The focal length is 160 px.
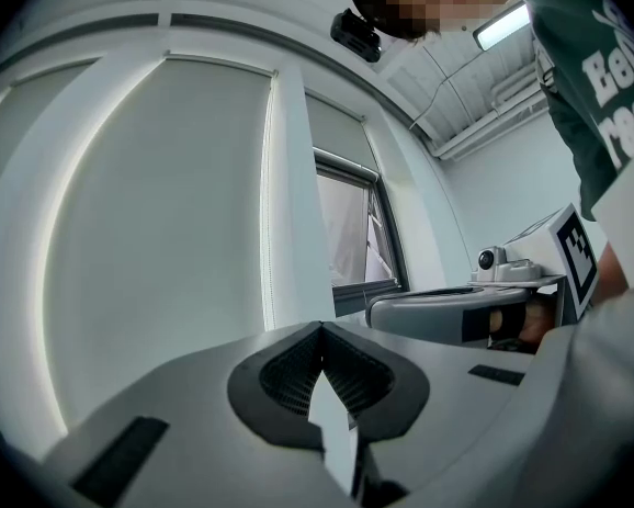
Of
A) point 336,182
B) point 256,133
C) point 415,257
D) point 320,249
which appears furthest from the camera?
point 336,182

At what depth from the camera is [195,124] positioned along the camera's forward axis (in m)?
0.46

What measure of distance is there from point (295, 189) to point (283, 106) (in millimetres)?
415

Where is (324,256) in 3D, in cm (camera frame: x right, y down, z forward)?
(1.7, 0.5, 39.0)

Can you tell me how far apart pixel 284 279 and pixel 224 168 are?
457 mm

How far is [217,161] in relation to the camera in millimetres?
490

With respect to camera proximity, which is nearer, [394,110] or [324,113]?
[324,113]

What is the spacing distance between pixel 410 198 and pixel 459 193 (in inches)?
58.64

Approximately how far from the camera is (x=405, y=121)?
4.471 ft

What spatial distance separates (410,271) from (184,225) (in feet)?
3.59

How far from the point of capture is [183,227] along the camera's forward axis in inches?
15.88

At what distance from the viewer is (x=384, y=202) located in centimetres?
103.2

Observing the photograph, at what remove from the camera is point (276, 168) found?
468 millimetres

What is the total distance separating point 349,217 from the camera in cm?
127.0

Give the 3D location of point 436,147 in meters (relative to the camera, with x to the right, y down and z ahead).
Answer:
(1.447, -1.274, 1.513)

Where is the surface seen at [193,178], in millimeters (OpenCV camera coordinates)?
(-407, -243, 439)

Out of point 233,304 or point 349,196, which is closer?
point 233,304

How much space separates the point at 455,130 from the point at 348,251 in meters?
2.22

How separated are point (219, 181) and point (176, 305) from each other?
0.41 m

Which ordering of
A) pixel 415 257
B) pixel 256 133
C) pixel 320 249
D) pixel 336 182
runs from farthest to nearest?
1. pixel 336 182
2. pixel 415 257
3. pixel 256 133
4. pixel 320 249

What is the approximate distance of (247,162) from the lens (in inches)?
21.57

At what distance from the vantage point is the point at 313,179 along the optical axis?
0.43 m

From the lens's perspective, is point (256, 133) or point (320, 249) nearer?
point (320, 249)
